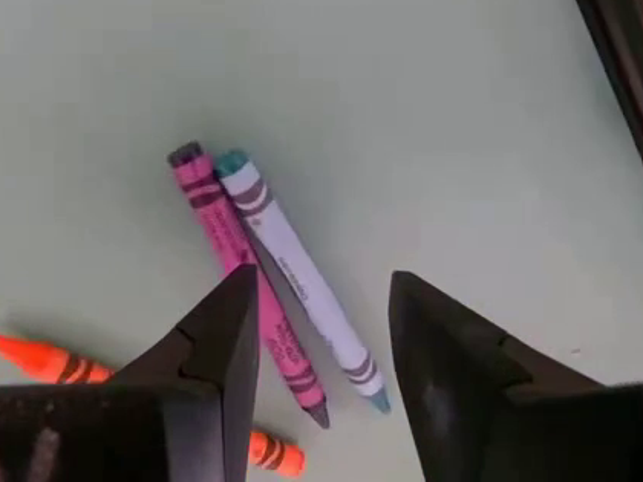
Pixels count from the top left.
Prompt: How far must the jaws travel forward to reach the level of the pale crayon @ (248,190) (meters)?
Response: 0.016 meters.

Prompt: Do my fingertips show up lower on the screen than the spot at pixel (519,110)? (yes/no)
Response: Yes.

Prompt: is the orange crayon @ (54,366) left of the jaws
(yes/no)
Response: Yes.

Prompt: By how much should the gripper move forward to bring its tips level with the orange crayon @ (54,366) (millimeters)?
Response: 8 millimeters.

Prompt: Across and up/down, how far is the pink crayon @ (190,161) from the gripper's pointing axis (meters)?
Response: Left: 0.031 meters / up: 0.026 meters.

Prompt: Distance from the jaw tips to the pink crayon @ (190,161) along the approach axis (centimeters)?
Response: 1.5 centimeters.

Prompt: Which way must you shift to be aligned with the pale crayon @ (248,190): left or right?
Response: Left.

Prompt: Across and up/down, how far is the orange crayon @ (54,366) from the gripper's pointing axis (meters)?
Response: Left: 0.068 meters / down: 0.026 meters.

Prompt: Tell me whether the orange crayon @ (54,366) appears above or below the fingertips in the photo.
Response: Below.

